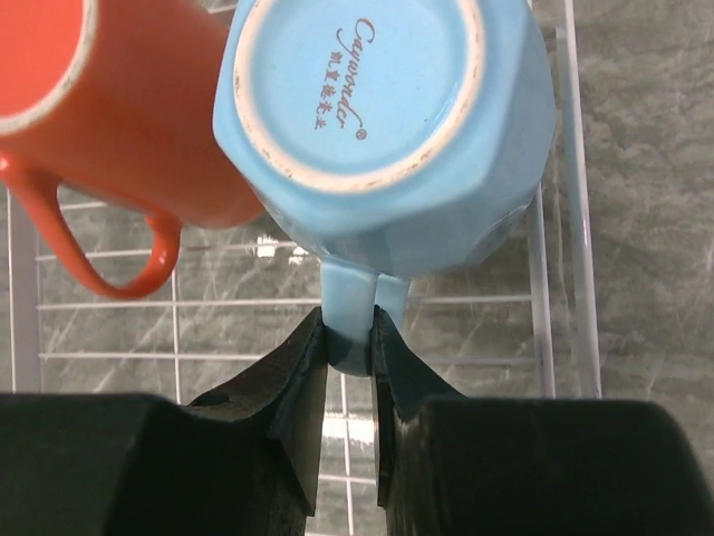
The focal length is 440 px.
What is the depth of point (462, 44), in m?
0.086
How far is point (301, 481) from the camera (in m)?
0.083
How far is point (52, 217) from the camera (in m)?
0.134
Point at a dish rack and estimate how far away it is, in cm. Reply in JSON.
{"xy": [50, 309], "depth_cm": 28.6}
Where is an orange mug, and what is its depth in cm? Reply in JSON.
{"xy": [107, 80], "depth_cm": 11.2}
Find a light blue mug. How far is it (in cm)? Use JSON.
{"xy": [387, 127], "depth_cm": 8.9}
